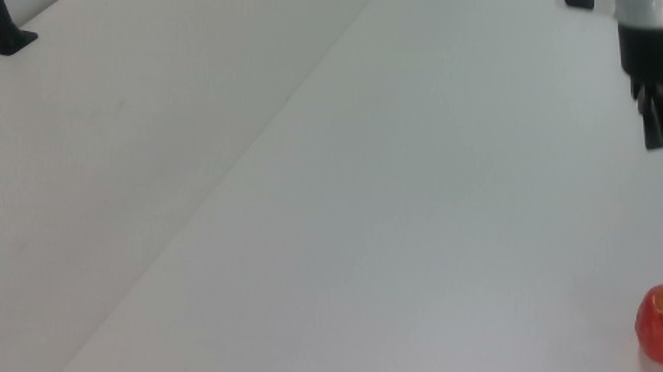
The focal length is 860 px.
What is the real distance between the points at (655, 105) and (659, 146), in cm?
11.0
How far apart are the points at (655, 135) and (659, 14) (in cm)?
18.8
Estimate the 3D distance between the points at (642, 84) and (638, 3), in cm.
10.8
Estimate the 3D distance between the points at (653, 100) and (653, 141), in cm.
10.4
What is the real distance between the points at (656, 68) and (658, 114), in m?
0.05
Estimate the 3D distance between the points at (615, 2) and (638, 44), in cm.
4.0
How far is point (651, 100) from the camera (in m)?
0.74
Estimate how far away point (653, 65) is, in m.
0.71
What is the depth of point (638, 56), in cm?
71.3
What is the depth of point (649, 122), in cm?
82.4
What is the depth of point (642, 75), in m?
0.72
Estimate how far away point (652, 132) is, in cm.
82.9
